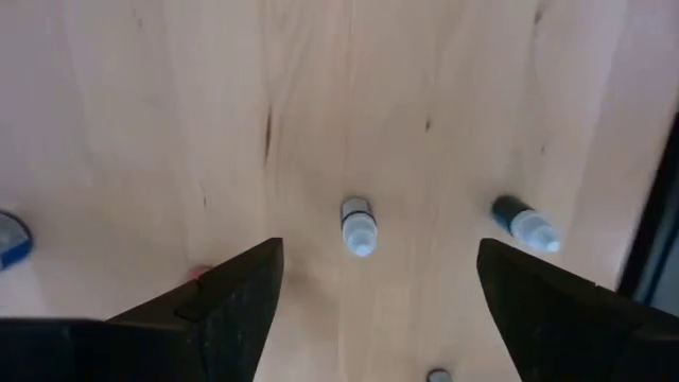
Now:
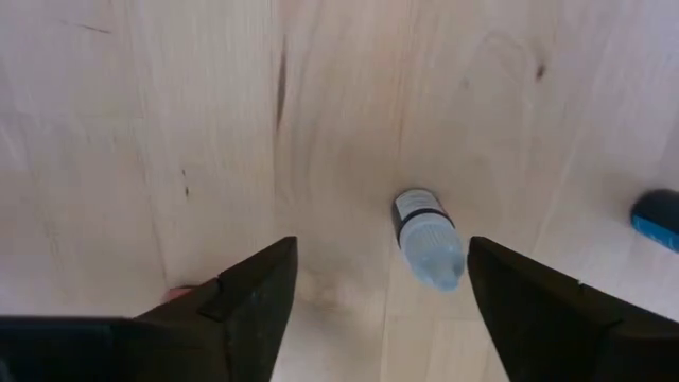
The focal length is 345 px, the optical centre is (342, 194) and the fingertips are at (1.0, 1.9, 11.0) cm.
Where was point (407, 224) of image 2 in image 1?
[347, 219]
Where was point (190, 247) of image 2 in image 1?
[206, 240]
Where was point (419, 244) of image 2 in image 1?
[353, 232]
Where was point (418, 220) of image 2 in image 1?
[353, 217]
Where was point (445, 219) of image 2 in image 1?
[369, 216]
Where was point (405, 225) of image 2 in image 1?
[346, 220]
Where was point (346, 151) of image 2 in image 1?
[310, 173]
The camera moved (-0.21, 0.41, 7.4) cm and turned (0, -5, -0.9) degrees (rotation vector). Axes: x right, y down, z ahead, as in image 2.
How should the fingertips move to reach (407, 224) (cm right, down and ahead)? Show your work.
In image 1: (347, 219)
Lens distortion: small
Corrected for the turn = (347, 219) rotated by (0, 5, 0.9) degrees = (377, 219)
Parallax in x = 377 - 407 = -30 px
Pixels from centre = 377 - 342 = 35 px
Depth = (focal length * move right - pixels from centre * move ahead) / parallax = (345 * (-0.21) - 35 * 7.4) / (-30) = (-72.45 - 259) / (-30) = -331.45 / (-30) = 11.0 cm
Right of the camera = (x - centre x) * depth / focal length = (407 - 342) * 11.0 / 345 = 2.1 cm
Down from the camera = (y - centre y) * depth / focal length = (224 - 194) * 11.0 / 345 = 1.0 cm
From the fingertips = (right, down, depth) - fingertips = (2.1, 1.0, 11.0) - (1.0, 1.9, 11.0) = (1.1, -0.9, 0.0) cm
Would the fingertips close on that exact spot? yes
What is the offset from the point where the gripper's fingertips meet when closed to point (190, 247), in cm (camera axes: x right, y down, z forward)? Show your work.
In image 1: (206, 240)
Lens distortion: small
Corrected for the turn = (206, 240) rotated by (0, 5, 0.9) degrees = (239, 237)
Parallax in x = 239 - 190 = 49 px
Pixels from centre = 239 - 342 = -103 px
Depth = (focal length * move right - pixels from centre * move ahead) / parallax = (345 * (-0.21) - (-103) * 7.4) / 49 = (-72.45 - (-762.2)) / 49 = 689.75 / 49 = 14.1 cm
Right of the camera = (x - centre x) * depth / focal length = (190 - 342) * 14.1 / 345 = -6.2 cm
Down from the camera = (y - centre y) * depth / focal length = (247 - 194) * 14.1 / 345 = 2.2 cm
From the fingertips = (right, down, depth) - fingertips = (-6.2, 2.2, 14.1) - (1.0, 1.9, 11.0) = (-7.2, 0.3, 3.1) cm
Would the fingertips close on that exact spot? no
